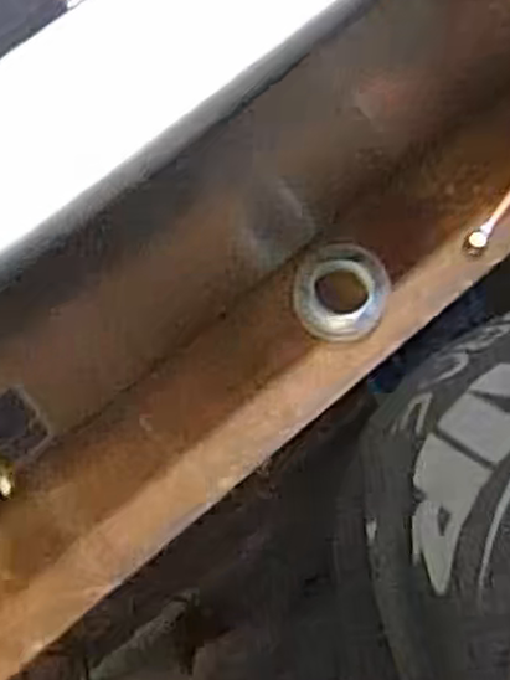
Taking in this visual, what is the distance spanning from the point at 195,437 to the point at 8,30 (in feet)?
1.067

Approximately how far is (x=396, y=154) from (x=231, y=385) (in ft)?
0.654

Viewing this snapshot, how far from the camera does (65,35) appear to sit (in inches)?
15.27

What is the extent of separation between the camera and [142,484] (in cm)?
62.7

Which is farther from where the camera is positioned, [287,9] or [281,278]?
[281,278]

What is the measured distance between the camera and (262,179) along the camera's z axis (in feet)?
2.177

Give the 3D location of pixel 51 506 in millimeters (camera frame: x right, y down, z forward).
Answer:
(-131, 107, 613)

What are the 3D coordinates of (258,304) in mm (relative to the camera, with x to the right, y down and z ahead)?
(2, -24, 667)

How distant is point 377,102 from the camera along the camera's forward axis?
0.676 m

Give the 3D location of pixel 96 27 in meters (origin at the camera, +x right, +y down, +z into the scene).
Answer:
(-0.065, -0.126, 0.390)

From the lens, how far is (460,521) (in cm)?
30.2

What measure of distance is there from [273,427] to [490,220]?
208mm

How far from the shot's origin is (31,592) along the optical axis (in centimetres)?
59.9

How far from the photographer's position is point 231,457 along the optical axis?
636 millimetres

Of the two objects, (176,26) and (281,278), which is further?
(281,278)

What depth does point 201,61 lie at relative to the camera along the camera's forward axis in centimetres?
39.1

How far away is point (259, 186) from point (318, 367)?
131mm

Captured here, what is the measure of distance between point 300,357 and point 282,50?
0.981 feet

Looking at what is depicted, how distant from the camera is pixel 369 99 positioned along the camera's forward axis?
675mm

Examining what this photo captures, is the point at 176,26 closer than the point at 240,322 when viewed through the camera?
Yes

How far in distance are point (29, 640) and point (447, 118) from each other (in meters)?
0.451
